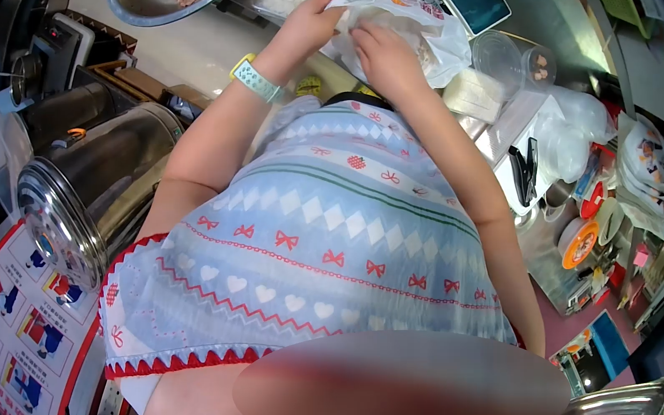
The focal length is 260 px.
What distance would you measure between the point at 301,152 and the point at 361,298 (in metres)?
0.145

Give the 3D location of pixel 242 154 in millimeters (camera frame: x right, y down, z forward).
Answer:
(-112, -67, 303)

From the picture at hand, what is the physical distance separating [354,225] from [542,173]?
50.9cm

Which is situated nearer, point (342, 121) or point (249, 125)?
point (249, 125)

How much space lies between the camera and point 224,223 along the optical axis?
198 millimetres

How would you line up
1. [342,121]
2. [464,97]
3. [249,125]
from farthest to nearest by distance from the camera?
[464,97] > [342,121] > [249,125]

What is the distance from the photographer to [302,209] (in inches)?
7.97

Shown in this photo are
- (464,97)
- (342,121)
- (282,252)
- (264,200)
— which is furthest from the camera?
(464,97)

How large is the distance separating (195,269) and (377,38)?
0.359 m

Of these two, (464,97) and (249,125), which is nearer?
(249,125)

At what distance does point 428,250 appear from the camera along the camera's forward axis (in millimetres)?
210

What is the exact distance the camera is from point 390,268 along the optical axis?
0.655 feet

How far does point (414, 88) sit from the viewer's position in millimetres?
311

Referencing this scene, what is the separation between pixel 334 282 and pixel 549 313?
1.685 metres

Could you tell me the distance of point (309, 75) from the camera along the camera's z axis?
1139 millimetres

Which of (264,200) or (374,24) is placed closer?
(264,200)

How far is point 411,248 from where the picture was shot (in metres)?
0.209

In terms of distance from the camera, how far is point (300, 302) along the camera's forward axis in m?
0.168

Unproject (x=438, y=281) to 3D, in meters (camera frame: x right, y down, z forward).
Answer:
(0.090, 0.062, 0.196)

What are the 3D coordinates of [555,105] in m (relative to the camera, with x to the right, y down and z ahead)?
(0.487, -0.224, 0.361)

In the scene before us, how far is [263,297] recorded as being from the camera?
0.162 metres

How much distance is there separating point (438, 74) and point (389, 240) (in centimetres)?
29.8

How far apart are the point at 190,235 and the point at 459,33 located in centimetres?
43.5
